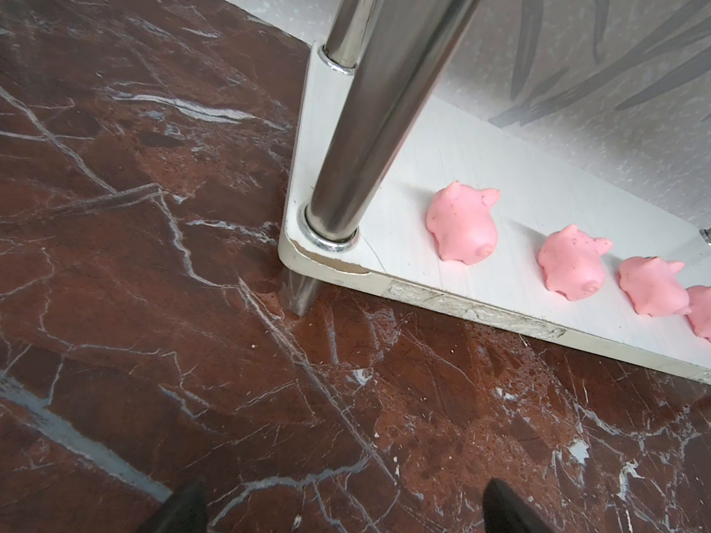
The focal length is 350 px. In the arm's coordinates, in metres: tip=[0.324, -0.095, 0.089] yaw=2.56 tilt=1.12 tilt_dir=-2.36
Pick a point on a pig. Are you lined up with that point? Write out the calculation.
Pig: pixel (646, 276)
Spot straight below the gripper: (273, 529)
Error right in the picture ≈ 0.223 m
Error up in the picture ≈ 0.137 m
Picture right, in the arm's axes = (cos(yaw), sin(yaw)) = (cos(2.56), sin(2.56)) = (-0.836, 0.549)
Picture up, in the arm's axes = (-sin(yaw), cos(yaw)) = (-0.549, -0.836)
Move = error right × picture right + error up × picture up = 0.223 × (-0.836, 0.549) + 0.137 × (-0.549, -0.836) = (-0.262, 0.008) m
Goal = tip + move = (0.324, -0.095) + (-0.262, 0.008) = (0.062, -0.087) m
Length of the move = √((-0.262)² + 0.008²) = 0.262 m
Lined up (within 0.02 m)? 0.262 ≥ 0.02, so no
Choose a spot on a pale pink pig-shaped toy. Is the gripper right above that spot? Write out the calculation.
Pale pink pig-shaped toy: pixel (458, 218)
Spot straight below the gripper: (273, 529)
Error right in the picture ≈ 0.060 m
Error up in the picture ≈ 0.122 m
Picture right, in the arm's axes = (cos(yaw), sin(yaw)) = (cos(2.56), sin(2.56)) = (-0.836, 0.549)
Picture up, in the arm's axes = (-sin(yaw), cos(yaw)) = (-0.549, -0.836)
Move = error right × picture right + error up × picture up = 0.060 × (-0.836, 0.549) + 0.122 × (-0.549, -0.836) = (-0.117, -0.069) m
Goal = tip + move = (0.324, -0.095) + (-0.117, -0.069) = (0.207, -0.164) m
Length of the move = √((-0.117)² + (-0.069)²) = 0.136 m
Lined up (within 0.02 m)? 0.136 ≥ 0.02, so no
